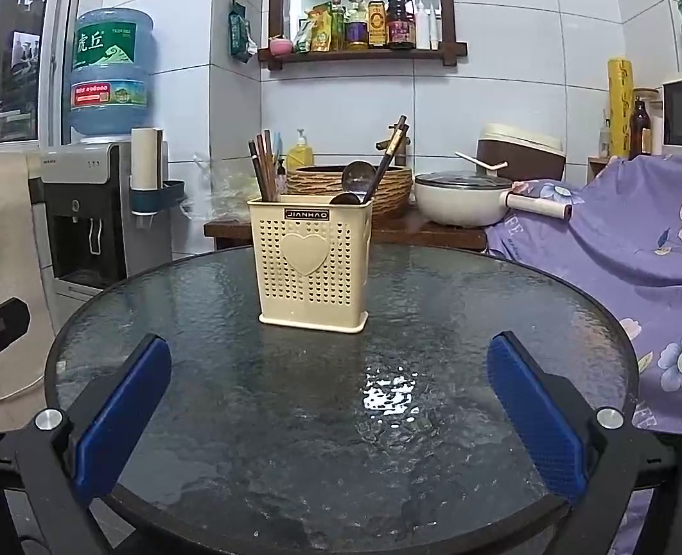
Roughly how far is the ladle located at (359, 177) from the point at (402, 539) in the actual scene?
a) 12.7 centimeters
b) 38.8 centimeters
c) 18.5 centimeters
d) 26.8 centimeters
b) 38.8 centimeters
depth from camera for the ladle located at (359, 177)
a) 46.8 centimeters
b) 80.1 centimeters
a) 46.8 centimeters
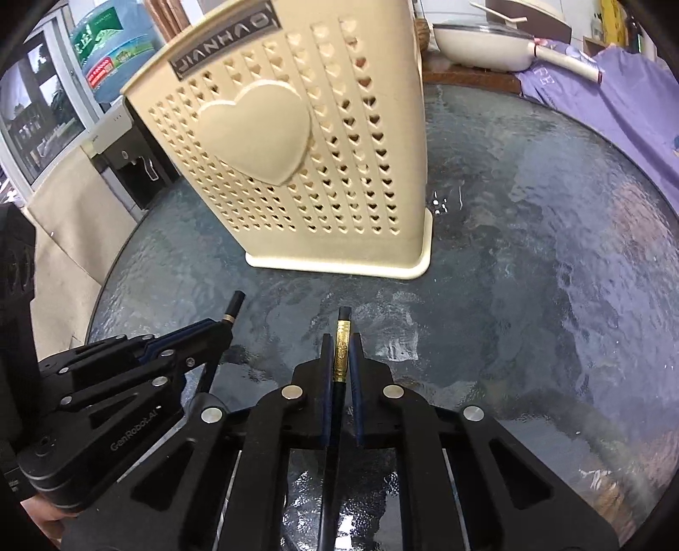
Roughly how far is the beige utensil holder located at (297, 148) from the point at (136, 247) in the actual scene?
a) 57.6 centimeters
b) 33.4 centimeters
b) 33.4 centimeters
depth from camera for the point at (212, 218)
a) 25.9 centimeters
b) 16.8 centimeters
a) 25.9 centimeters
